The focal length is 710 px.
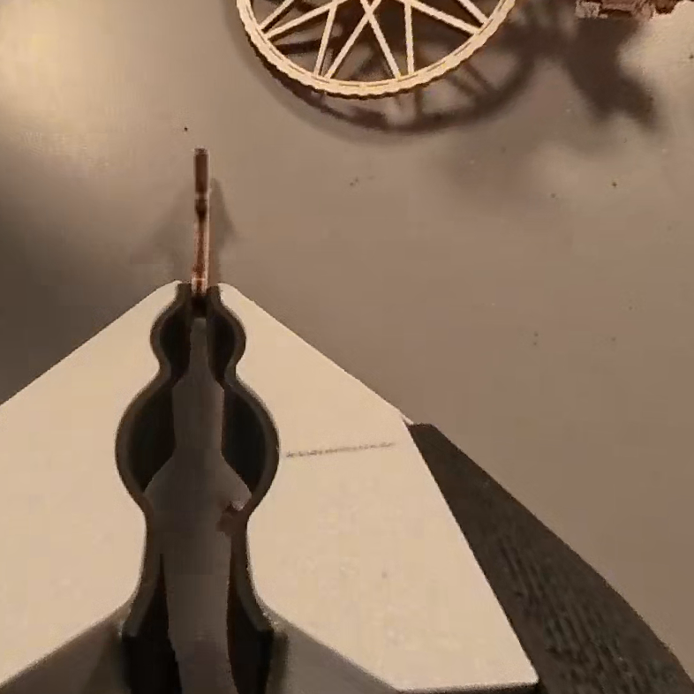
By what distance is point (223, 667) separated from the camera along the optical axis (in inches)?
5.50

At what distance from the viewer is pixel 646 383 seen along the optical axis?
6.63 inches

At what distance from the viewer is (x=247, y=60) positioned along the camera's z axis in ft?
0.563

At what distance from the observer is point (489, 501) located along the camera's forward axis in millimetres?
89

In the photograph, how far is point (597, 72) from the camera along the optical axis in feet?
0.606

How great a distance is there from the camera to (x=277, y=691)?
72 mm

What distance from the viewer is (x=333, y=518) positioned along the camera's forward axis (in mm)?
83

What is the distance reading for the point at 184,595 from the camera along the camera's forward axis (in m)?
0.141
